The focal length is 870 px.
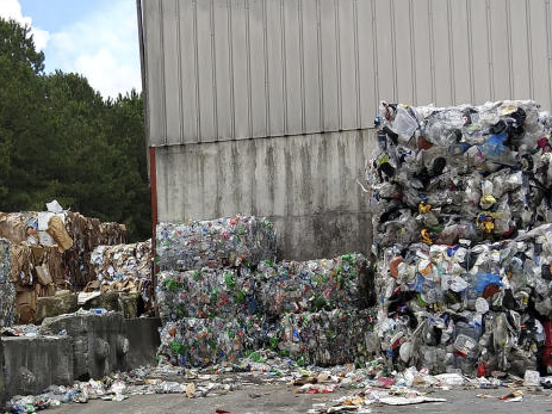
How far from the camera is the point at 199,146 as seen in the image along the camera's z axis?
12102mm

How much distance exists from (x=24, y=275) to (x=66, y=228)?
1324 millimetres

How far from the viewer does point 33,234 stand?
13.5 meters

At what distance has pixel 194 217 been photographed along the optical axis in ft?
39.5

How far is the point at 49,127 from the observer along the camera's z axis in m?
27.8

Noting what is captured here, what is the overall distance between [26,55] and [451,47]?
27792 mm

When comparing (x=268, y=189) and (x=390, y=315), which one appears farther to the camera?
(x=268, y=189)

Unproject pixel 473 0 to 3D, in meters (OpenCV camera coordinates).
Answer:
(2.55, -2.68, 11.65)

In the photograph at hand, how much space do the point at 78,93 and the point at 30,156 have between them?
11.4m

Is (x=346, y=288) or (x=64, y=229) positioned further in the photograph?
(x=64, y=229)

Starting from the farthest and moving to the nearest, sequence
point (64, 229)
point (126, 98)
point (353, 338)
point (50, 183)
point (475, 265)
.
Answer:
point (126, 98), point (50, 183), point (64, 229), point (353, 338), point (475, 265)

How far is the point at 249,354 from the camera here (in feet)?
34.6

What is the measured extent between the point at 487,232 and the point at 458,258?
441mm

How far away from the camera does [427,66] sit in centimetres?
1165

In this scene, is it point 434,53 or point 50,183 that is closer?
point 434,53

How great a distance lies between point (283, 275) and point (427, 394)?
3326 millimetres

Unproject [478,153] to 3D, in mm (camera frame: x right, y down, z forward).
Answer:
(1958, -522, 8739)

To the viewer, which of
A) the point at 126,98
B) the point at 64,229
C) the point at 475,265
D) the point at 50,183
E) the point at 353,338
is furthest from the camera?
the point at 126,98

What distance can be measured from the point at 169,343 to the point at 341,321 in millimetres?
2185

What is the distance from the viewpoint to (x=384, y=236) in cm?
933

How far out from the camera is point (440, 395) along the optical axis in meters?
7.65

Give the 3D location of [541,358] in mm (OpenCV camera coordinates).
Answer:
(2471, 1421, 8454)

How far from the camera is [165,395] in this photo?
8.59 metres
